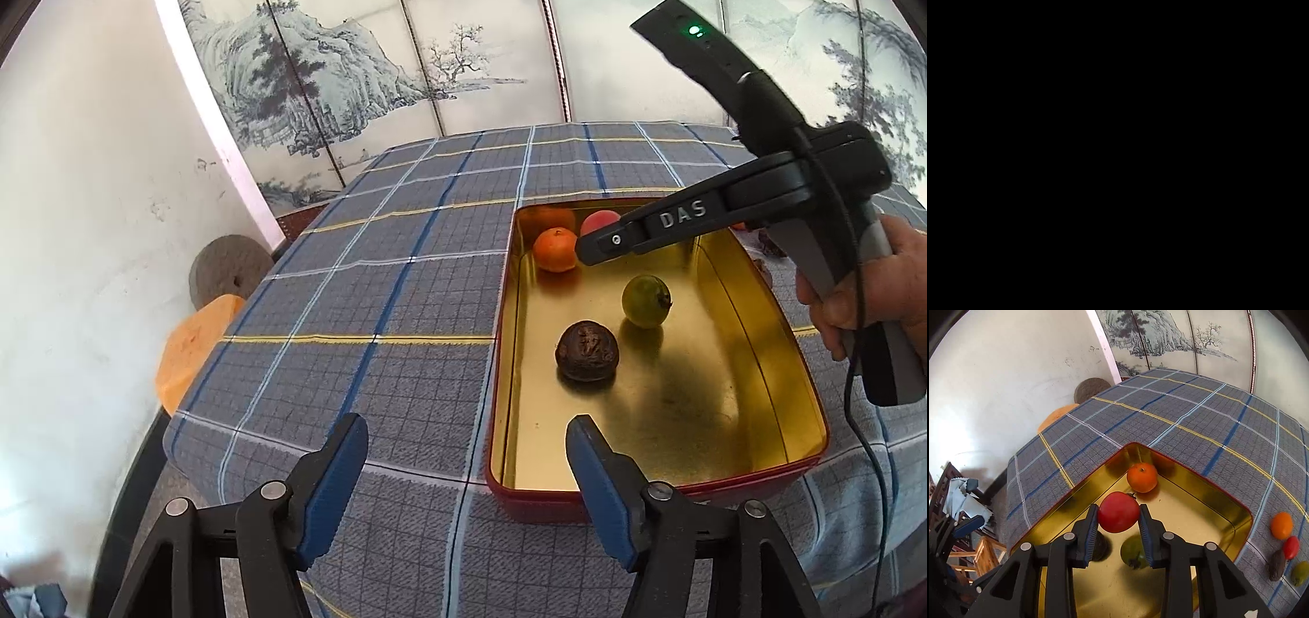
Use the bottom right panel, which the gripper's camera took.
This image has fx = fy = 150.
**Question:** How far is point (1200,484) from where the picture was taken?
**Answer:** 136 mm

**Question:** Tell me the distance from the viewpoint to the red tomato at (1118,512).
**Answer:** 103 mm

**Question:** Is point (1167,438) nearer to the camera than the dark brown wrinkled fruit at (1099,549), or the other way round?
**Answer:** the dark brown wrinkled fruit at (1099,549)

